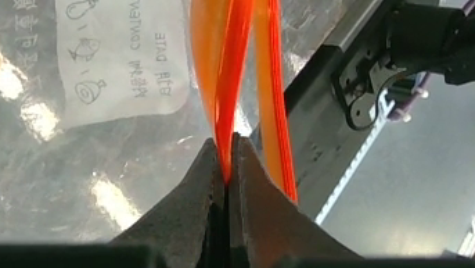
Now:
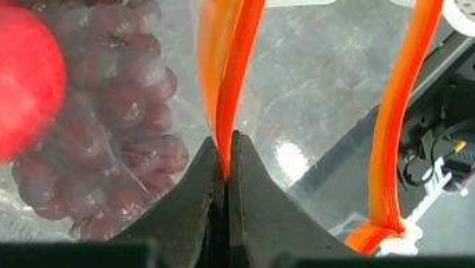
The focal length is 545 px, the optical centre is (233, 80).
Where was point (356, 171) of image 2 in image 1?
[306, 117]
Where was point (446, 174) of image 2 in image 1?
[390, 102]
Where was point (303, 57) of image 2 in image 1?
hidden
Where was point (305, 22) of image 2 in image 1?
out of view
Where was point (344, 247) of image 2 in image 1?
on the gripper
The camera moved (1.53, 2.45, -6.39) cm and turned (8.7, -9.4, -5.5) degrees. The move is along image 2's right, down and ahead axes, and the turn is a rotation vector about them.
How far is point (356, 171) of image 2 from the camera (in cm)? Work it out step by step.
Same point in image 1: (306, 117)
Lens distortion: small
Without the rotation = (306, 117) rotated by (-8.7, 9.4, 5.5) degrees = (395, 216)
Disparity in y = 216 − 171 = 45 px
Pixels from centre = 216 − 80 = 136 px
Depth = (focal length × move down − pixels from centre × move ahead) / disparity = (545 × 2.45 − 136 × (-6.39)) / 45 = (1335.25 − (-869.04)) / 45 = 2204.29 / 45 = 49.0 cm
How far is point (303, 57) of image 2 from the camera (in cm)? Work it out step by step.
Same point in image 1: hidden, so can't triangulate
Depth ≈ 43.7 cm
